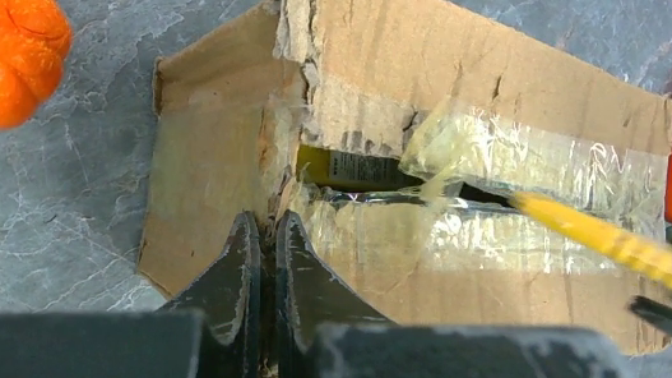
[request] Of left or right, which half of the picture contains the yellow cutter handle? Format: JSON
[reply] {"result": "right"}
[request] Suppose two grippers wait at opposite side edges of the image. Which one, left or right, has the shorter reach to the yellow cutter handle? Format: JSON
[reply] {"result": "right"}
